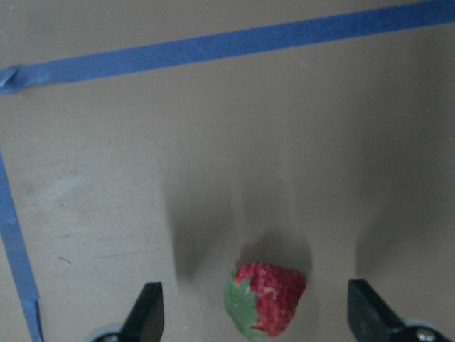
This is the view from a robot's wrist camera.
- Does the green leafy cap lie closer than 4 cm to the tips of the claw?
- Yes.
